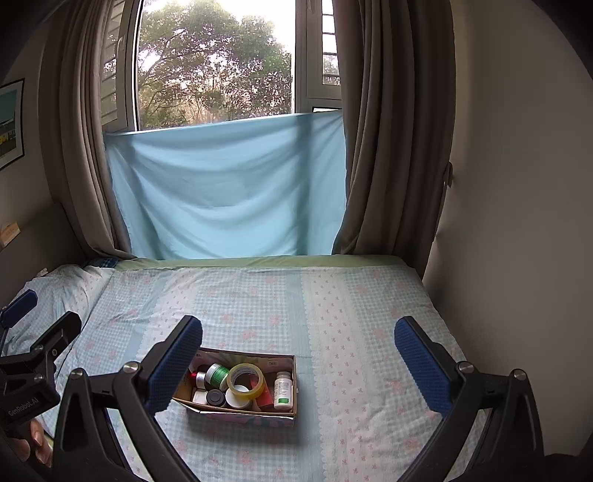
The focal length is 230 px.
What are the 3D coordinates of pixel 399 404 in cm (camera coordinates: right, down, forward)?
(29.0, 42.5, 49.4)

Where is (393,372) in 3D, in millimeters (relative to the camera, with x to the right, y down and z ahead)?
(296, 361, 585)

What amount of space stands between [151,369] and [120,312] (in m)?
0.984

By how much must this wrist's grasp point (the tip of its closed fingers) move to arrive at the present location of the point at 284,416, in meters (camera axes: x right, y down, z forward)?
(-0.031, 0.334, 0.294)

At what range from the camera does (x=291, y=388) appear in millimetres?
524

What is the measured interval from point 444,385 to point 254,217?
3.753 ft

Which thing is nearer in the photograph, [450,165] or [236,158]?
[450,165]

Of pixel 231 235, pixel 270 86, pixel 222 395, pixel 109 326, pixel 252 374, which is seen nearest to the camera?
pixel 222 395

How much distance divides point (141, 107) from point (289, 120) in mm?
808

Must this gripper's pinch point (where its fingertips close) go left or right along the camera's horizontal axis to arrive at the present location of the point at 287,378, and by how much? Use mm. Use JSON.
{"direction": "left", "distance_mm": 28}

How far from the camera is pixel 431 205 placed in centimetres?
89.1

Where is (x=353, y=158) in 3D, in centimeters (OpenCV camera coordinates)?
(23.0, -38.8, 84.9)

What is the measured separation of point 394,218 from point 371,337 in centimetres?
56.4

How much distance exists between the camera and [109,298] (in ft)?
2.563

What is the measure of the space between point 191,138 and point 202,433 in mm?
1164

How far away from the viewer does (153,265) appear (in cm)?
98.1

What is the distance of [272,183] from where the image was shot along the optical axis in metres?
1.060

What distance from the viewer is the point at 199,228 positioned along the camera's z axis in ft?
3.822

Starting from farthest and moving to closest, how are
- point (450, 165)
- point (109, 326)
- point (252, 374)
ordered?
1. point (450, 165)
2. point (109, 326)
3. point (252, 374)

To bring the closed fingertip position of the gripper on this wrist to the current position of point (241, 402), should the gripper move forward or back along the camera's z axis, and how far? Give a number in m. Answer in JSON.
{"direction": "forward", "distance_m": 0.357}

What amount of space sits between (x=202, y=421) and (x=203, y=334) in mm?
311

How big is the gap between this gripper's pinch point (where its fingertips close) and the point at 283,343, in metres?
0.612

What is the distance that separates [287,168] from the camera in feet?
3.354

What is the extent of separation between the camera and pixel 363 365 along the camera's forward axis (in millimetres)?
616

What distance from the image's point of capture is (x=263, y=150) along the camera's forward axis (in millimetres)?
967

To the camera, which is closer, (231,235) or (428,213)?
(428,213)
